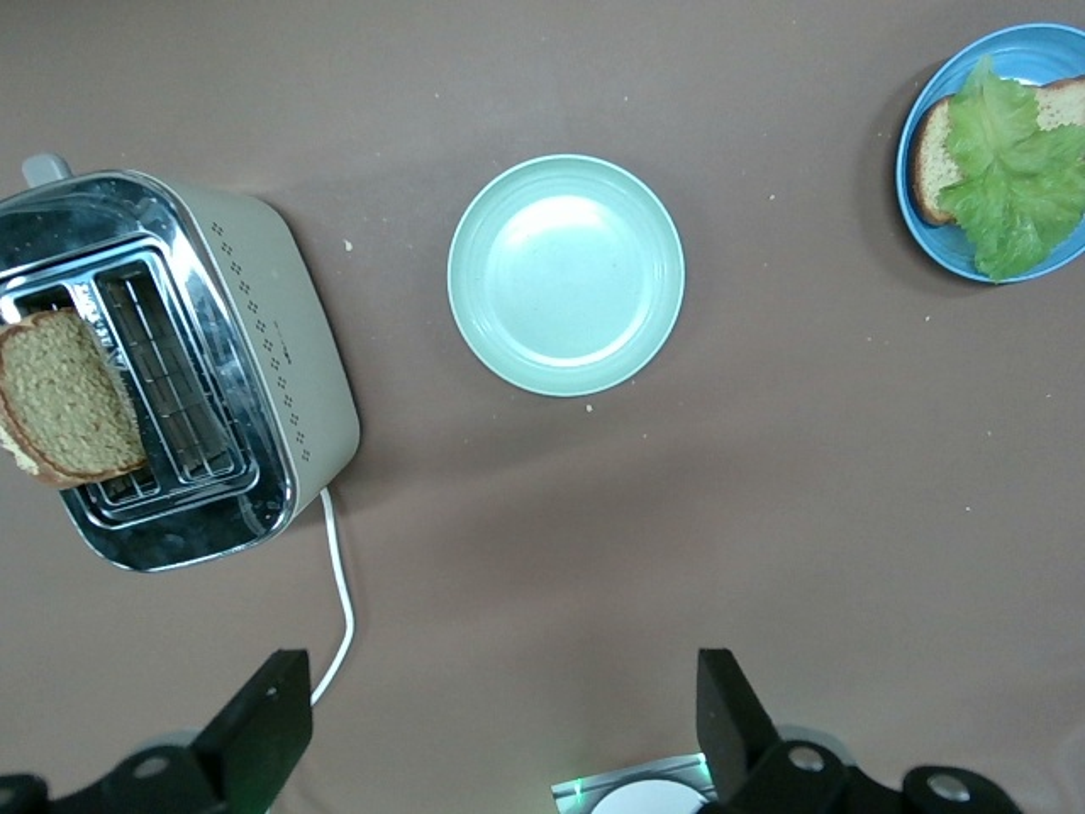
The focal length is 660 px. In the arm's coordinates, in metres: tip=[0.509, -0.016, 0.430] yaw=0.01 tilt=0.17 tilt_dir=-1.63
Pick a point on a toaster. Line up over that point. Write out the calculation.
Toaster: at (190, 284)
Going straight down, the gripper lands at: (541, 360)
Offset right in the picture: about -0.207 m
Offset up in the picture: about 0.081 m
Picture right, in the arm's axes = (cos(yaw), sin(yaw)) = (cos(0.01), sin(0.01)) = (1.000, 0.010)
Picture up, in the arm's axes = (-sin(yaw), cos(yaw)) = (-0.010, 1.000)
Move = offset right * picture right + offset up * picture up = -0.207 * (1.000, 0.010) + 0.081 * (-0.010, 1.000) = (-0.208, 0.079) m
New position = tip + move = (0.509, -0.016) + (-0.208, 0.079) = (0.301, 0.063) m
Distance to move = sqrt((-0.208)^2 + 0.079^2) = 0.222 m
Lined up before the move (within 0.02 m)? 0.222 >= 0.02, so no
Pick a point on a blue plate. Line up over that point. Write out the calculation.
Blue plate: at (567, 267)
Going straight down, the gripper lands at: (541, 360)
Offset right in the picture: about 0.024 m
Offset up in the picture: about 0.080 m
Picture right, in the arm's axes = (cos(yaw), sin(yaw)) = (cos(0.01), sin(0.01)) = (1.000, 0.010)
Picture up, in the arm's axes = (-sin(yaw), cos(yaw)) = (-0.010, 1.000)
Move = offset right * picture right + offset up * picture up = 0.024 * (1.000, 0.010) + 0.080 * (-0.010, 1.000) = (0.023, 0.080) m
New position = tip + move = (0.509, -0.016) + (0.023, 0.080) = (0.532, 0.064) m
Distance to move = sqrt(0.023^2 + 0.080^2) = 0.083 m
Lined up before the move (within 0.02 m)? 0.083 >= 0.02, so no
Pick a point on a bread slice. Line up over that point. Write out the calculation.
Bread slice: at (70, 431)
Going straight down, the gripper lands at: (541, 360)
Offset right in the picture: about -0.280 m
Offset up in the picture: about -0.003 m
Picture right, in the arm's axes = (cos(yaw), sin(yaw)) = (cos(0.01), sin(0.01)) = (1.000, 0.010)
Picture up, in the arm's axes = (-sin(yaw), cos(yaw)) = (-0.010, 1.000)
Move = offset right * picture right + offset up * picture up = -0.280 * (1.000, 0.010) + (-0.003) * (-0.010, 1.000) = (-0.280, -0.006) m
New position = tip + move = (0.509, -0.016) + (-0.280, -0.006) = (0.229, -0.022) m
Distance to move = sqrt((-0.280)^2 + (-0.006)^2) = 0.280 m
Lined up before the move (within 0.02 m)? 0.280 >= 0.02, so no
